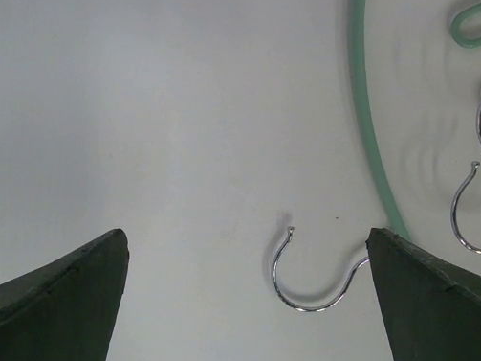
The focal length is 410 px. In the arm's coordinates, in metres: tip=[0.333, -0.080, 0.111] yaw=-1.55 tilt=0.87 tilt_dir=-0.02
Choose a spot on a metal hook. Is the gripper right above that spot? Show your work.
Metal hook: at (330, 304)
Where the gripper would land: (243, 215)
Offset right in the image ~ 0.054 m
Offset up in the image ~ -0.056 m
Image right, in the arm's axes = (cos(yaw), sin(yaw)) = (cos(-1.55), sin(-1.55)) = (0.021, -1.000)
Image up, in the arm's axes = (-sin(yaw), cos(yaw)) = (1.000, 0.021)
Move = offset right * image right + offset up * image up = 0.054 * (0.021, -1.000) + (-0.056) * (1.000, 0.021) = (-0.055, -0.055) m
Goal = tip + move = (0.333, -0.080) + (-0.055, -0.055) = (0.278, -0.135) m
Length of the move = sqrt((-0.055)**2 + (-0.055)**2) = 0.078 m
Lined up (within 0.02 m)? 0.078 >= 0.02, so no
